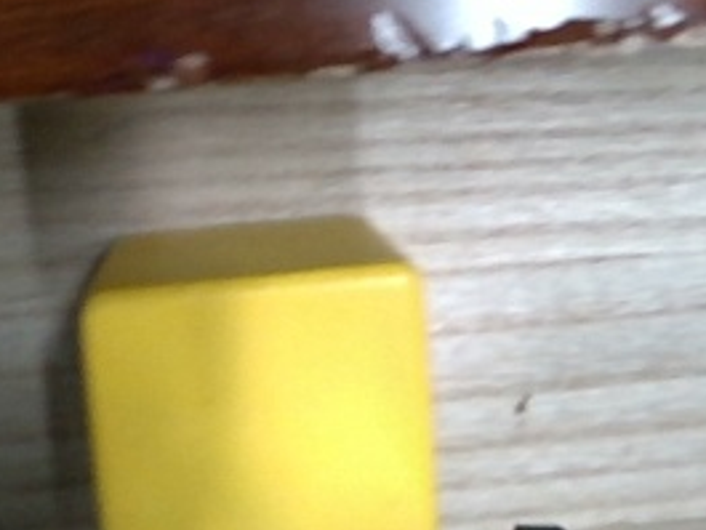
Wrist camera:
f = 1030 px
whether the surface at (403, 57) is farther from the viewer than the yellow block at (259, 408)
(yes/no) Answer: No
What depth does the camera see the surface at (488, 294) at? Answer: 8.1 in
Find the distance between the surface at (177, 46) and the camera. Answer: 4.0 in
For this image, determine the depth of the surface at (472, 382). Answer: 8.2 in
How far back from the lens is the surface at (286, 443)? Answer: 6.0 in
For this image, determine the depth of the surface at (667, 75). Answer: 8.0 in
